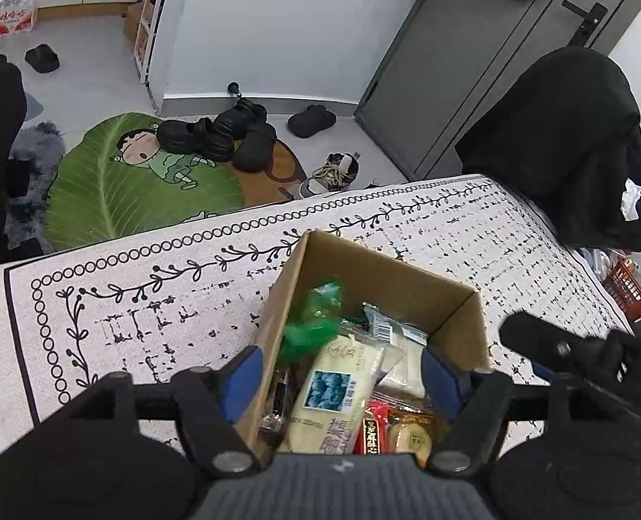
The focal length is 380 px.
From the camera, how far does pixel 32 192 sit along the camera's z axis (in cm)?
74.6

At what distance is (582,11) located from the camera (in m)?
0.749

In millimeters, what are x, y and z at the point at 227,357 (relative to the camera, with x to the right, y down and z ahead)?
(-75, 78, 285)

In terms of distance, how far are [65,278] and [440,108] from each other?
4.519ft

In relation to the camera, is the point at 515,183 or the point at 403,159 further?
the point at 403,159

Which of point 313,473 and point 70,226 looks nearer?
point 313,473

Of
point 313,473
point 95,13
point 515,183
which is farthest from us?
point 95,13

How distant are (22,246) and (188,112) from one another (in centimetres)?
74.8

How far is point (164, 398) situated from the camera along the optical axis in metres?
0.085

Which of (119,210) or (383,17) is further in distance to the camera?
(383,17)

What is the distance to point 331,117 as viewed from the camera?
1485 mm

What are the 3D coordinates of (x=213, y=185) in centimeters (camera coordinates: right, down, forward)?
(-30.8, -21.2, 102.4)

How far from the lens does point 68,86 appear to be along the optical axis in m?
1.064

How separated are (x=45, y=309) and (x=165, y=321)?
0.340 ft

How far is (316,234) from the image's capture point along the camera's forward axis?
0.274 metres

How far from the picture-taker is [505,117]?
0.680 m

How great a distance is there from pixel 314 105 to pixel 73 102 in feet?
3.131

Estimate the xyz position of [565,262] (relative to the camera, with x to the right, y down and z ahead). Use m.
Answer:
(0.445, 0.004, 0.574)

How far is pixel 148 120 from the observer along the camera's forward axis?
1.086 m

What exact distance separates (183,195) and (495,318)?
0.835 meters

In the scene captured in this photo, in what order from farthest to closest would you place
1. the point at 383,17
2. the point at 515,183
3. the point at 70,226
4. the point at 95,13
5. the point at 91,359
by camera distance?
the point at 95,13, the point at 383,17, the point at 70,226, the point at 515,183, the point at 91,359

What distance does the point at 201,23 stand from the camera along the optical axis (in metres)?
0.960

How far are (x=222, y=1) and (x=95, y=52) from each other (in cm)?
80.2
